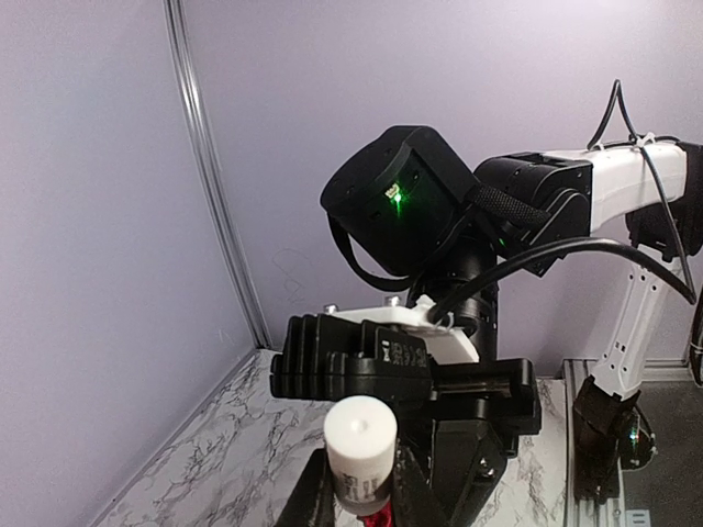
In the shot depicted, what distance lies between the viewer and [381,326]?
104 millimetres

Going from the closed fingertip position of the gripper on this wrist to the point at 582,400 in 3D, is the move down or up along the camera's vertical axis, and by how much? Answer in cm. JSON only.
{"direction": "down", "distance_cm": 12.4}

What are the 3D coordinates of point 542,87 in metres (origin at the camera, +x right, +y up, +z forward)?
(0.277, 0.277, 0.467)

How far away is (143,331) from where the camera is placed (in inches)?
24.74

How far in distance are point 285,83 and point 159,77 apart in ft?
0.923

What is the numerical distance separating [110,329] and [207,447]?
0.933 feet

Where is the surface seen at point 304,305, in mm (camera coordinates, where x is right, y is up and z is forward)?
(-123, -80, 844)

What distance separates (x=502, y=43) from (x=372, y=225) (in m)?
0.471

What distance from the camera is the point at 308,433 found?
62.2cm

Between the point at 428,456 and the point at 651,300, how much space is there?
0.347 metres

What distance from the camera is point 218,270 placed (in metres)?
0.818

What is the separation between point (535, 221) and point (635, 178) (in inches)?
5.65

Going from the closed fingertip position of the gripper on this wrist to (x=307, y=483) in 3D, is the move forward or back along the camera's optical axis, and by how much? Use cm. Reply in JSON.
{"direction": "back", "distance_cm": 2.1}

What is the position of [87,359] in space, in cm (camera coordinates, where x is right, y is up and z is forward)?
(-47.0, -15.4, 51.4)

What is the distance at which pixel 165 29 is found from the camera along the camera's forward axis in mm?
611

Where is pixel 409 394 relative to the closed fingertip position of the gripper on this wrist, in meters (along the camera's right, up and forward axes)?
(0.015, 0.014, 0.020)

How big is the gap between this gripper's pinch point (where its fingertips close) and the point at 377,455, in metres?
0.030

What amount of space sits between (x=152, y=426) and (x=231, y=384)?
20.9 cm

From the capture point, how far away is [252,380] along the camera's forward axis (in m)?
0.785

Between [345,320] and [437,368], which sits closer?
[345,320]

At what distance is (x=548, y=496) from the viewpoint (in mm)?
412

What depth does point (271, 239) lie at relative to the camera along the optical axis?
79.6 cm

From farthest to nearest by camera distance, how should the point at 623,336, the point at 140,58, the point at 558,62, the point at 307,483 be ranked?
the point at 140,58 > the point at 558,62 > the point at 623,336 > the point at 307,483

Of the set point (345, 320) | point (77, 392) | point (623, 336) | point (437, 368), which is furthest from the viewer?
point (77, 392)

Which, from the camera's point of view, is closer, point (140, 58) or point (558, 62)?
point (558, 62)

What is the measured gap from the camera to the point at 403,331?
124 mm

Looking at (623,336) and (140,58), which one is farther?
(140,58)
